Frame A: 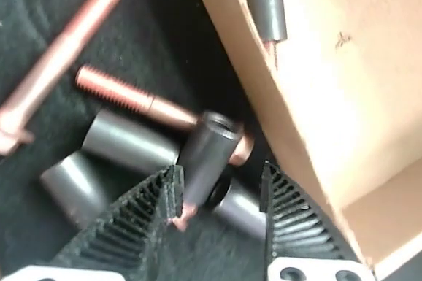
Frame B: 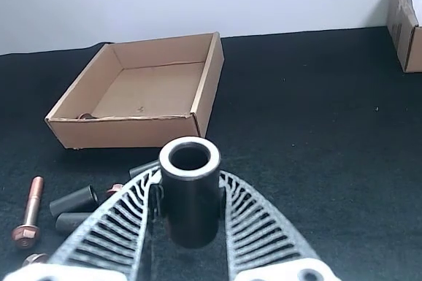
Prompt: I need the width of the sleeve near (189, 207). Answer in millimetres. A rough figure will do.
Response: Roughly 20 mm.

